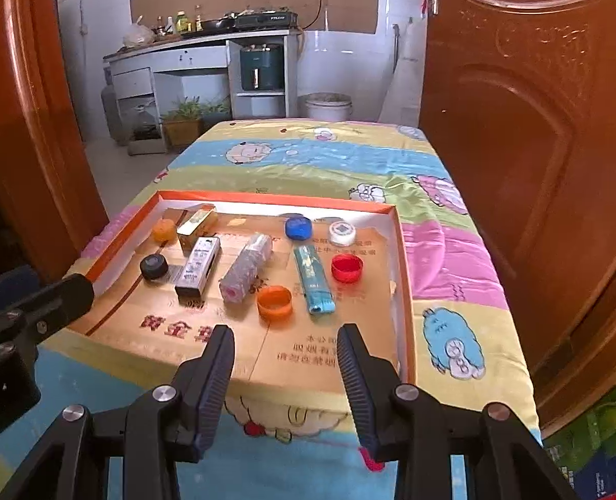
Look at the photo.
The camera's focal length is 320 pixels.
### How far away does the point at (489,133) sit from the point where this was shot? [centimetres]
66 centimetres

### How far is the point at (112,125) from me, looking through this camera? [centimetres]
198 centimetres

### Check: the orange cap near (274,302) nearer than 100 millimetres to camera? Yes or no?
No

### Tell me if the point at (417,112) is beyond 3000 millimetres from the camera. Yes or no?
No

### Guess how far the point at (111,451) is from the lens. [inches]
2 inches

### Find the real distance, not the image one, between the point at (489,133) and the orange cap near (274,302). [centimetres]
71 centimetres

